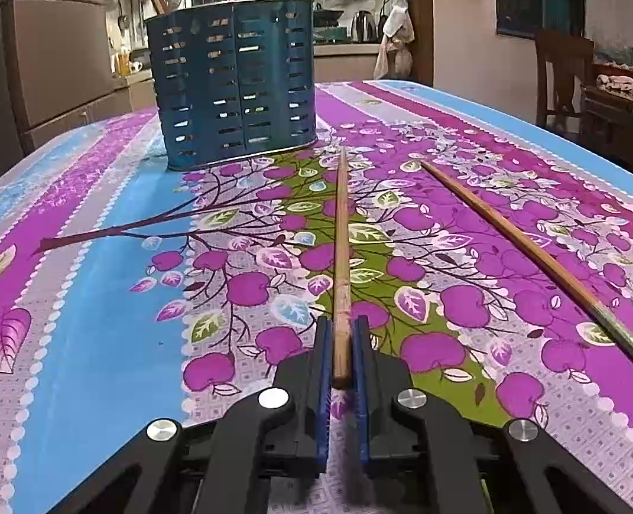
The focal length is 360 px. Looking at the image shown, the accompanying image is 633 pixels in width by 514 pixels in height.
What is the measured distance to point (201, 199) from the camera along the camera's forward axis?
24.9cm

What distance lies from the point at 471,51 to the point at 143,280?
1704mm

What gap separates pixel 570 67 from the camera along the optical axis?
139.0cm

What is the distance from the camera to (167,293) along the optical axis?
0.164 meters

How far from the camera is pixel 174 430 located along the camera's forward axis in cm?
7.1

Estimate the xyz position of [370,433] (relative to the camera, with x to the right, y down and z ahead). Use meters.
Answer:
(0.011, 0.039, 0.073)

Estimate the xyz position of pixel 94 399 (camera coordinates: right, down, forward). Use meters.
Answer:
(-0.085, 0.055, 0.113)

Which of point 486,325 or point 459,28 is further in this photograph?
point 459,28

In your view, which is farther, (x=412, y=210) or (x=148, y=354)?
(x=412, y=210)

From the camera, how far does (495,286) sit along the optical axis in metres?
0.151

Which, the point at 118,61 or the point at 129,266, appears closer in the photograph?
the point at 129,266

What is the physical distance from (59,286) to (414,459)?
0.200 meters

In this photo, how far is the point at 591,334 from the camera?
11.8 cm

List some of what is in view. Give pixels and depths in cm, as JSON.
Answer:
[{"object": "blue slotted utensil holder", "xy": [235, 85], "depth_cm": 27.4}]

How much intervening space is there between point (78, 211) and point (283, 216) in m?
0.181

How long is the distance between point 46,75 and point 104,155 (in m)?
0.635

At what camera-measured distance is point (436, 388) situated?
0.112 metres

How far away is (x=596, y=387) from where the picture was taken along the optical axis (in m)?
0.098
